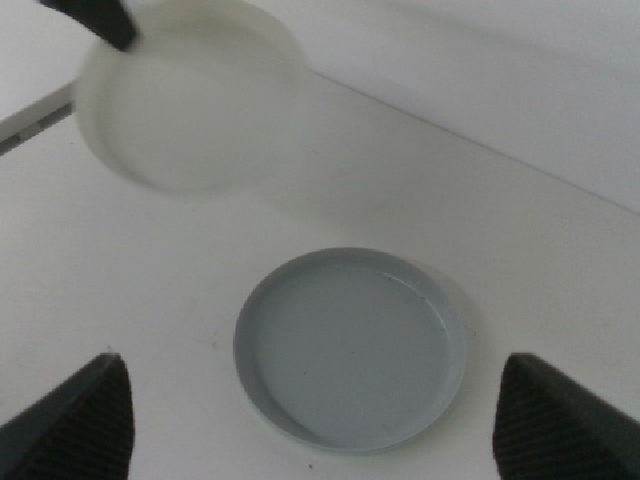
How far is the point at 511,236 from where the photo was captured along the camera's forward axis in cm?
57.7

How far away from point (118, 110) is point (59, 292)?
0.613 feet

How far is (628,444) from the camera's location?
0.09 metres

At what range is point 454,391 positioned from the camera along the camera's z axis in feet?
1.50

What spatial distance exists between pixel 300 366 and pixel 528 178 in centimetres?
31.4

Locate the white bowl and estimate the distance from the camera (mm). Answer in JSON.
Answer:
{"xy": [190, 92], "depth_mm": 484}

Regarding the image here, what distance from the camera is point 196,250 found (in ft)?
1.88

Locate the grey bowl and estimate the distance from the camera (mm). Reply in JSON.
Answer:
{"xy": [350, 350], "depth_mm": 491}

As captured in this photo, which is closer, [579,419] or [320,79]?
[579,419]

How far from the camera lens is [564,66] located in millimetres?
551

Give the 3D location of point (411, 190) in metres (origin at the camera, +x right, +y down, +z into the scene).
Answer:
(0.092, -0.051, 0.622)

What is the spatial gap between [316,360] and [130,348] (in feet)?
0.52

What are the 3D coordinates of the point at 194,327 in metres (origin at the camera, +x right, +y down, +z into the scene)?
(-0.109, 0.075, 0.512)

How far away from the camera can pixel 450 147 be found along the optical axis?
2.177 ft

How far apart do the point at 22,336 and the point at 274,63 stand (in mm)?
320

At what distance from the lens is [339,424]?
0.45m

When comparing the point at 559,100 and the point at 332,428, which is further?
the point at 559,100

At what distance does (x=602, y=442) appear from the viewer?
0.284 feet

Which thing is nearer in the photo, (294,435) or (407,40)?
(294,435)
